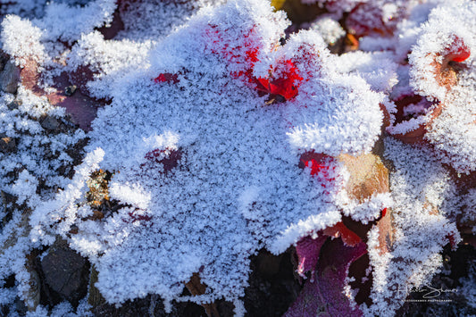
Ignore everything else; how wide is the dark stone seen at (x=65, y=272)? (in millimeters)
13 mm.
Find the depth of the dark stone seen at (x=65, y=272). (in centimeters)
15.1 cm.
